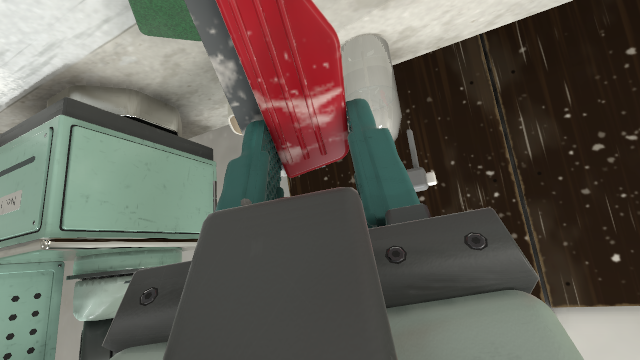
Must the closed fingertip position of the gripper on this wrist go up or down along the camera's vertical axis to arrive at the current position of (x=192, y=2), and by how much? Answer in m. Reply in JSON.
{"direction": "up", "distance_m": 0.050}

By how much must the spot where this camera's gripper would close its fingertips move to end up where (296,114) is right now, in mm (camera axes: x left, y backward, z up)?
(7, 15, 6)

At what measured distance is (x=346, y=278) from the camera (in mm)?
43

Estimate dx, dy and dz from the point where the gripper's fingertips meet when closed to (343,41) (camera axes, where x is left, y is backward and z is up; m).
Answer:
(-0.036, -0.247, 0.162)

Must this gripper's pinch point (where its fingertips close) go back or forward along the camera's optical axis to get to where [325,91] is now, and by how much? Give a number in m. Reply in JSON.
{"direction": "back", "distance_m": 0.020}

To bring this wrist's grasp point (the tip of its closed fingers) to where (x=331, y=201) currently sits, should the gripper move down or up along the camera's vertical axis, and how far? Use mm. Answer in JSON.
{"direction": "down", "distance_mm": 29}

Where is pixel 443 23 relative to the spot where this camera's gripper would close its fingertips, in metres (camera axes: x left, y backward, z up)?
(-0.166, -0.233, 0.180)

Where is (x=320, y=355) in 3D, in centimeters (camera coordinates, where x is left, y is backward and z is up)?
(0.0, -3.6, -2.1)

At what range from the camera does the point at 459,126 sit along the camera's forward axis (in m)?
0.76

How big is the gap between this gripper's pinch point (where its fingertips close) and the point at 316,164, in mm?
17

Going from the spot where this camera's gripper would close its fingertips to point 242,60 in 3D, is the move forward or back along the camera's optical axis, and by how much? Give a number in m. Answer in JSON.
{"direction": "back", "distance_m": 0.028}

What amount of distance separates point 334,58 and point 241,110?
0.05 meters

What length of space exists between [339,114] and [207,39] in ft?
0.22

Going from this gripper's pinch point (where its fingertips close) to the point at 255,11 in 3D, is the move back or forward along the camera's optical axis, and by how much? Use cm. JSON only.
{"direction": "back", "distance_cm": 3.8}

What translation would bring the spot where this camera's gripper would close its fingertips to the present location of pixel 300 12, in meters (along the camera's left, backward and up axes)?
(0.003, 0.037, 0.042)

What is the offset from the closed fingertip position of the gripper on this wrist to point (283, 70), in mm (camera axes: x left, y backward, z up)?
(11, 26, 23)

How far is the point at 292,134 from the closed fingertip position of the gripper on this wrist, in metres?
0.01

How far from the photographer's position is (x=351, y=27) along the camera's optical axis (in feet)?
1.25

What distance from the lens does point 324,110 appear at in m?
0.14

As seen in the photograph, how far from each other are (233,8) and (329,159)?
7.8 cm
